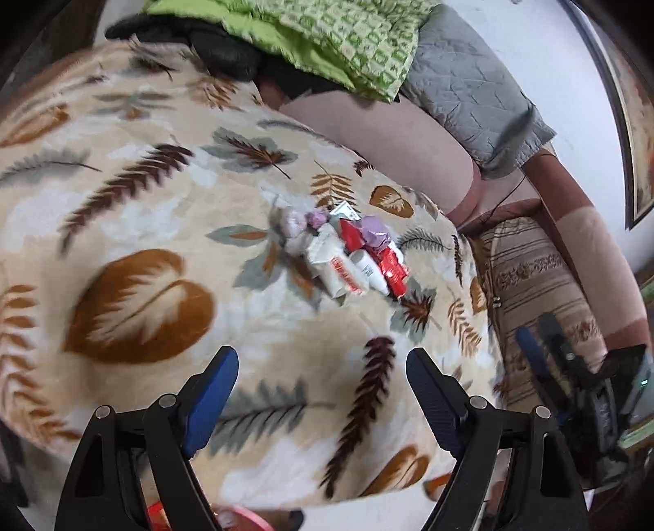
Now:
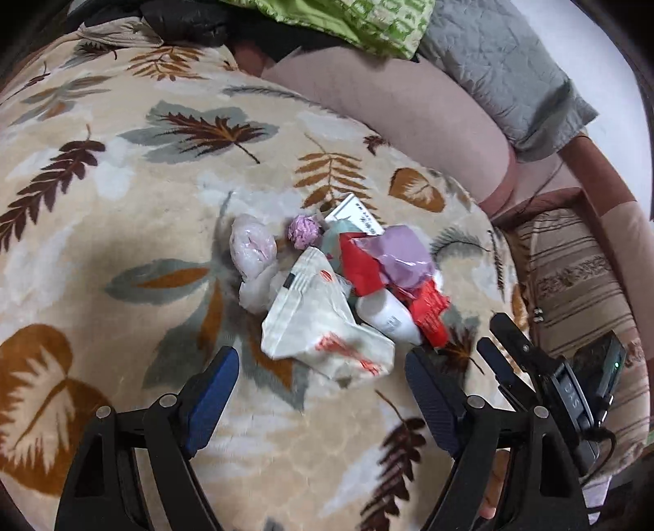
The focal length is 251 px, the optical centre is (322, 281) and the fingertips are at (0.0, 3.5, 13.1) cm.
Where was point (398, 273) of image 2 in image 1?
[370, 238]
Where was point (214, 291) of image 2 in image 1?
[271, 244]
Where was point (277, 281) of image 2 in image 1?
[309, 237]
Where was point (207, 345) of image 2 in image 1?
[268, 269]
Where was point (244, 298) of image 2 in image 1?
[288, 248]
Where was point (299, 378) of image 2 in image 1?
[317, 295]
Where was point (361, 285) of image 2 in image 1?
[350, 243]
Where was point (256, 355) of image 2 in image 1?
[294, 278]
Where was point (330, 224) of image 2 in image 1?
[332, 216]
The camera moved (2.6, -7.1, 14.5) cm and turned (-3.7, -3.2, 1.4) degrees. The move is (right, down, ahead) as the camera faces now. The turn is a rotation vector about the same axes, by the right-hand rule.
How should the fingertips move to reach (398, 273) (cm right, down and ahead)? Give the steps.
Same point in image 1: (370, 238)
Lens distortion: small
With the camera's turn undone = (370, 238) rotated by (3.7, 3.2, -1.4) degrees = (384, 219)
Shift in y = 219 − 273 = -54 px
Pixels from centre = 219 − 281 = -62 px
Depth = (focal length × move down − pixels from centre × move ahead) / shift = (251 × (-7.1) − (-62) × 14.5) / (-54) = (-1782.1 − (-899)) / (-54) = -883.1 / (-54) = 16.4 cm
Right of the camera ≈ 5.1 cm
Down from the camera ≈ -0.6 cm
From the fingertips = (right, down, depth) − fingertips = (5.1, -0.6, 16.4) − (0.0, 3.5, 13.1) = (5.1, -4.1, 3.3) cm
If I closed now, would that point be between the fingertips? no
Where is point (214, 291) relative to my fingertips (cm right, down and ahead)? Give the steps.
Same point in image 1: (271, 244)
Lens distortion: small
With the camera's turn undone = (271, 244) rotated by (3.7, 3.2, -1.4) degrees = (284, 229)
Shift in x = 284 − 214 = 70 px
Pixels from centre = 284 − 322 = -38 px
Depth = (focal length × move right − pixels from centre × move ahead) / shift = (251 × 2.6 − (-38) × 14.5) / 70 = (652.6 − (-551)) / 70 = 1203.6 / 70 = 17.2 cm
Right of the camera ≈ -7.9 cm
Down from the camera ≈ 0.7 cm
From the fingertips = (right, down, depth) − fingertips = (-7.9, 0.7, 17.2) − (0.0, 3.5, 13.1) = (-7.9, -2.8, 4.1) cm
If I closed now, would that point be between the fingertips? no
